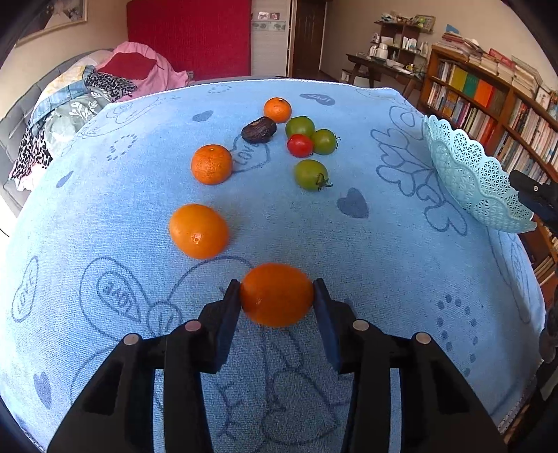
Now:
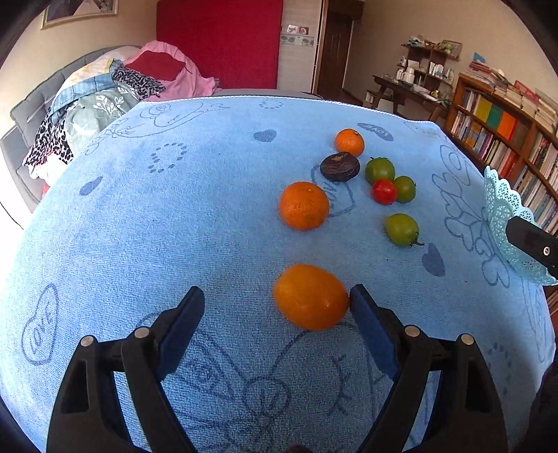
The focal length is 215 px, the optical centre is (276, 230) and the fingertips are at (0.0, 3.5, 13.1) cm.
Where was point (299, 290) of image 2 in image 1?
[182, 223]
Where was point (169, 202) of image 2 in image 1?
[117, 179]
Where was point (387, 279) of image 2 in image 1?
[289, 220]
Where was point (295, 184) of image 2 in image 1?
[202, 147]
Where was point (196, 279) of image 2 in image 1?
[126, 230]
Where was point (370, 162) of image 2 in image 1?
[289, 122]
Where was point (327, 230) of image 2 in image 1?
[235, 183]
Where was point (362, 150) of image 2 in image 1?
[289, 115]
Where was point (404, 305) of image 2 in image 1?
[306, 244]
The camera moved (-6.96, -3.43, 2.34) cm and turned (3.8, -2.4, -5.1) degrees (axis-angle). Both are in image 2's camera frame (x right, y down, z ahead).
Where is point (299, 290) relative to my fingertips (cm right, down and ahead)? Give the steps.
Match in image 1: (182, 223)
Lens distortion: too large to triangulate
Depth ≈ 11.1 cm
Right of the camera = (x − centre x) × depth / focal length = (299 − 276) × 11.1 / 215 = 1.2 cm
Down from the camera = (y − centre y) × depth / focal length = (290 − 230) × 11.1 / 215 = 3.1 cm
Offset = (right, down, depth) − fingertips = (1.2, 3.1, 11.1) − (0.0, 3.5, 13.1) = (1.2, -0.4, -2.0) cm
Is that point where the fingertips would close? yes
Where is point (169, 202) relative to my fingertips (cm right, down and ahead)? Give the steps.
Match in image 1: (117, 179)
Lens distortion: too large to triangulate
Depth ≈ 17.9 cm
Right of the camera ≈ -9.8 cm
Down from the camera ≈ -2.5 cm
Offset = (right, down, depth) − fingertips = (-9.8, -2.5, 17.9) − (0.0, 3.5, 13.1) = (-9.8, -6.0, 4.8) cm
Is that point where the fingertips would close? no
